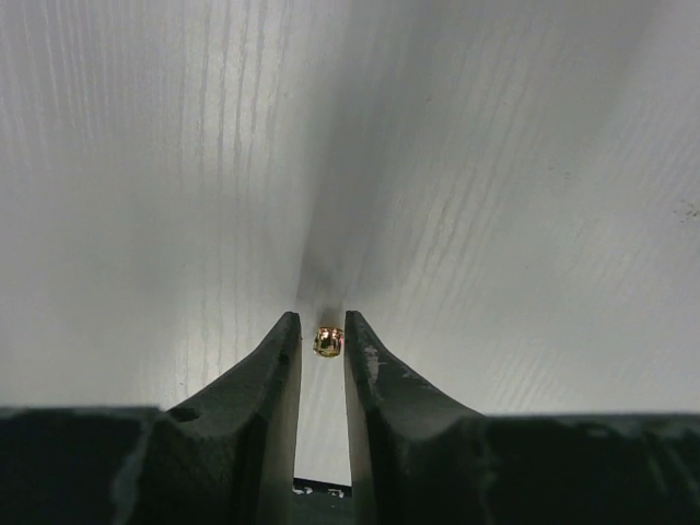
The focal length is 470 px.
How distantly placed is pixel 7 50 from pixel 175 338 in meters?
0.10

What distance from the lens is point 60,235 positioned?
0.14 metres

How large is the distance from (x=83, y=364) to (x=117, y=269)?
4.6cm

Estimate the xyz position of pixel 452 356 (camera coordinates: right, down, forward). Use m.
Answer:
(0.035, 0.032, 0.165)

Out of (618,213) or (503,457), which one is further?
(618,213)

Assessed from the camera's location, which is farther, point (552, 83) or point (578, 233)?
point (578, 233)

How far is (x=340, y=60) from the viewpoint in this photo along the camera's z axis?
0.12 m

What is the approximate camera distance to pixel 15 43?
116 mm

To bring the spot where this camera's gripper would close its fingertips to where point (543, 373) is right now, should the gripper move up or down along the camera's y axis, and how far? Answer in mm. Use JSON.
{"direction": "down", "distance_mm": 20}

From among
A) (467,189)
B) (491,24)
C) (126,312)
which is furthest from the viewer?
(126,312)

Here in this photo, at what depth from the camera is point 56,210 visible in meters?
0.14

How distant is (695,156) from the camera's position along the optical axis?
13.2cm

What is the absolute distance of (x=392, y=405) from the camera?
0.08 m

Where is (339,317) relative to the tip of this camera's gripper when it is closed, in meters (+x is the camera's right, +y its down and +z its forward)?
(0.006, -0.001, 0.009)

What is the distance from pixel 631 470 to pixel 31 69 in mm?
150

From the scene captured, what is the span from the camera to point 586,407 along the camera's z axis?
0.18 m

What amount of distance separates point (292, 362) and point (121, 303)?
8.1 centimetres

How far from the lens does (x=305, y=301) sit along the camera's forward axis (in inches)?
6.08

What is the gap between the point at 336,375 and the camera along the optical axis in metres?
0.17

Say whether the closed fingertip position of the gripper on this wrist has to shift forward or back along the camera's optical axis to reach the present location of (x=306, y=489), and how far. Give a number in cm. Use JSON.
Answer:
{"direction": "forward", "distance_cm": 4.9}

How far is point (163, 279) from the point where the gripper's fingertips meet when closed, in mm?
53

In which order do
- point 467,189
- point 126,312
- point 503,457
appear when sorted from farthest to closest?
point 126,312, point 467,189, point 503,457

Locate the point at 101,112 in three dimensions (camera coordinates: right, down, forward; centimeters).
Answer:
(-6.8, -4.1, 12.5)

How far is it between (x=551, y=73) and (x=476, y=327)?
0.261 feet

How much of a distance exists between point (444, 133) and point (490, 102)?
0.045 feet

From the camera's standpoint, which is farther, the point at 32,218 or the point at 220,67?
the point at 32,218

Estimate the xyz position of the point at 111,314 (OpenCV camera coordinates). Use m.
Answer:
(-0.082, 0.018, 0.157)
